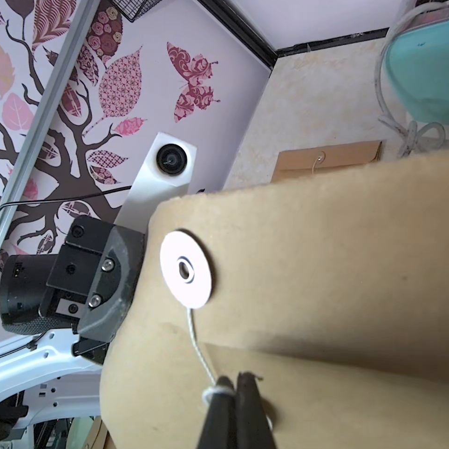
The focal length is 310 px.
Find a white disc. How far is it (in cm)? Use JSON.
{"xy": [186, 272], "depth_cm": 10.9}
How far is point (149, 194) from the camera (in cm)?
22.6
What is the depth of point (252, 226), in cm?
8.9
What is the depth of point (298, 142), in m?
0.689
